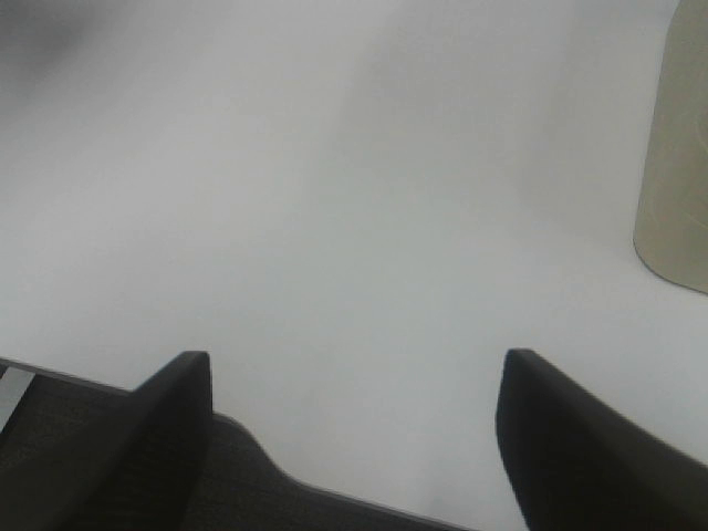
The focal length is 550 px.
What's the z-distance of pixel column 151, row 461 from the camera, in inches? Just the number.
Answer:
3.4
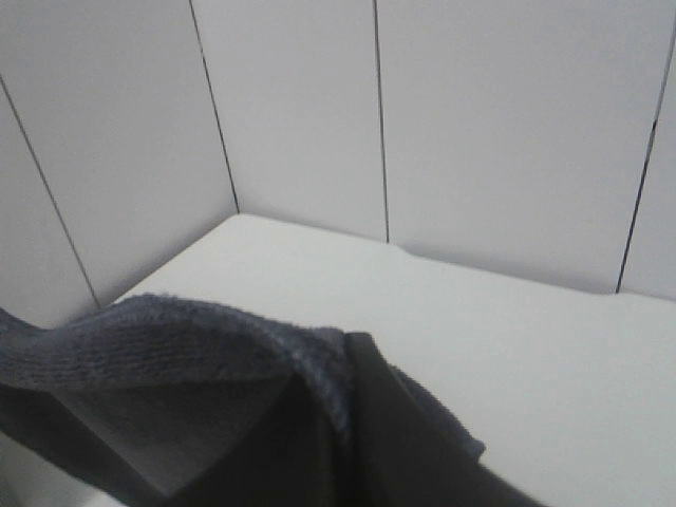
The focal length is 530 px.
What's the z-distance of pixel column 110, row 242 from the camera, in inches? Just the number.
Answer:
33.0
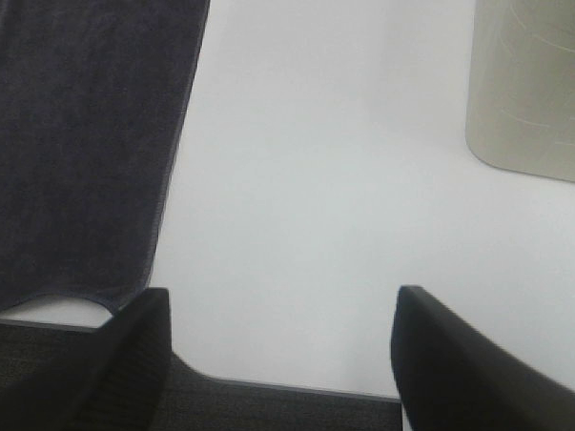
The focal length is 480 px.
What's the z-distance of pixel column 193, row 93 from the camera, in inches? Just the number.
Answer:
16.8
